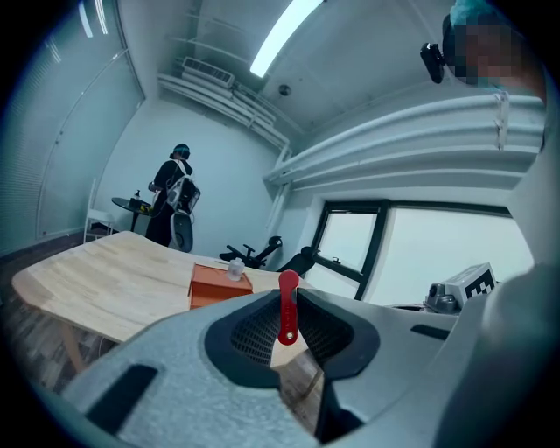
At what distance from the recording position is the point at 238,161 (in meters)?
2.27

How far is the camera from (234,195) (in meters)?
2.31

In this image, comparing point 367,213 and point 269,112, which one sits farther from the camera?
point 269,112

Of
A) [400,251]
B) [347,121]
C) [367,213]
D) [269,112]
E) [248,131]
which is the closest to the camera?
[400,251]

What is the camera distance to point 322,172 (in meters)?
1.71

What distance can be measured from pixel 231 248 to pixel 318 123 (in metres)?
2.71

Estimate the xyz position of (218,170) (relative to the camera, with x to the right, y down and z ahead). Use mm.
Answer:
(-1135, -950, 2103)

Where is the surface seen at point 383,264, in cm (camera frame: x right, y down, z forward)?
(101.5, 41.1, 111.6)

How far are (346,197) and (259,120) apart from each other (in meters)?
1.91

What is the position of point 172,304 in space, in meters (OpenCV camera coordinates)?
(-0.337, 0.246, 0.299)

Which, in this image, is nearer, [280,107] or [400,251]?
[400,251]

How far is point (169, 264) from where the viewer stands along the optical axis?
50.1 centimetres

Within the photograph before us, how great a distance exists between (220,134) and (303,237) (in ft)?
7.68

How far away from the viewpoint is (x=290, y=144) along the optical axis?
246.0cm

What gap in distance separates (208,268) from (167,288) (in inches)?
7.56

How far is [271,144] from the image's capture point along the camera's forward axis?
8.447ft

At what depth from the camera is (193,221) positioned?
1978 millimetres

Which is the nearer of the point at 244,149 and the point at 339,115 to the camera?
the point at 339,115

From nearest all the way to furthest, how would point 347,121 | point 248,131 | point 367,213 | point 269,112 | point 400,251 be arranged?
point 400,251, point 367,213, point 347,121, point 269,112, point 248,131

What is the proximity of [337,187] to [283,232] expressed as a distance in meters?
1.13

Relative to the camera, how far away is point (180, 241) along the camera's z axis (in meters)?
1.24

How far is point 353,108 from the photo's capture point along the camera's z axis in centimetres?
153.7

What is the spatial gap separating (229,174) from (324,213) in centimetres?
176.8
